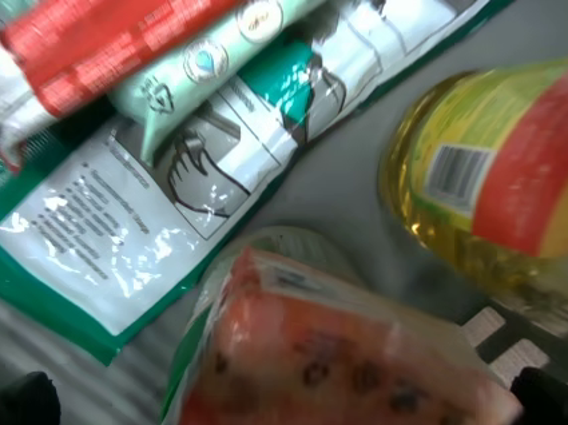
If you were aiming the camera, would you swing it left or right to put the green packet at x=88, y=235 dead centre? left
Which way must the camera pan, right or left, for the green packet at x=88, y=235 to arrive at the middle of the frame? left
If a lamp at the camera lit two equally pale objects, which would get less light, the yellow bottle at x=543, y=166 or the green packet at x=88, y=235? the green packet
After a quarter turn clockwise of the image, which of the green packet at x=88, y=235 or the yellow bottle at x=543, y=166 lies closer to the left edge? the green packet
To centre the yellow bottle at x=543, y=166, which direction would be counterproductive to pan, right or left? left
Which way should the yellow bottle at x=543, y=166 slide to reach the farther side edge of the photo, right or left? left
